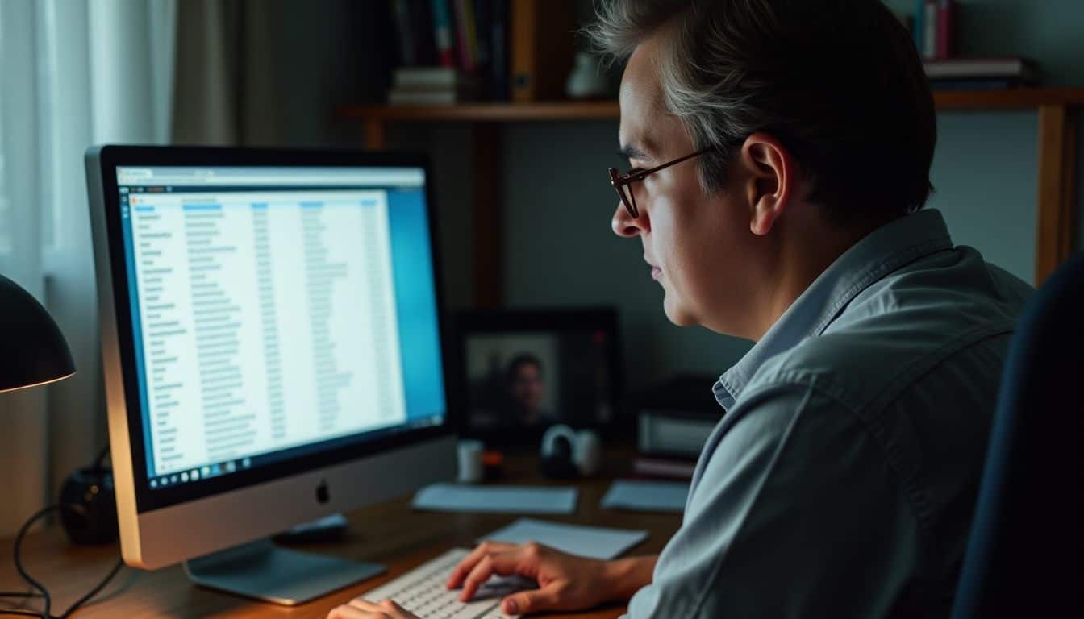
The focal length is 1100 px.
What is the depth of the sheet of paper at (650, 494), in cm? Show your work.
Edge pixels: (604, 493), (687, 498)
Physical size ≈ 12.8 cm
Size in pixels = √((687 - 604)² + (498 - 493)²) = 83 px
Distance = focal length × physical size / size in pixels = 1100 × 12.8 / 83 = 169.6 cm
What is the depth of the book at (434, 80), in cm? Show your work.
Edge pixels: (392, 79), (474, 79)
Physical size ≈ 15.3 cm
Size in pixels = 474 - 392 = 82 px
Distance = focal length × physical size / size in pixels = 1100 × 15.3 / 82 = 205.2 cm
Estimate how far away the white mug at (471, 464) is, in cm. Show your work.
Edge pixels: (469, 440), (469, 484)
Physical size ≈ 7.1 cm
Size in pixels = 484 - 440 = 44 px
Distance = focal length × physical size / size in pixels = 1100 × 7.1 / 44 = 177.5 cm
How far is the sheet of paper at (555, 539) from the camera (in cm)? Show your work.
Edge pixels: (495, 531), (636, 546)
Physical size ≈ 19.0 cm
Size in pixels = √((636 - 495)² + (546 - 531)²) = 142 px
Distance = focal length × physical size / size in pixels = 1100 × 19.0 / 142 = 147.2 cm
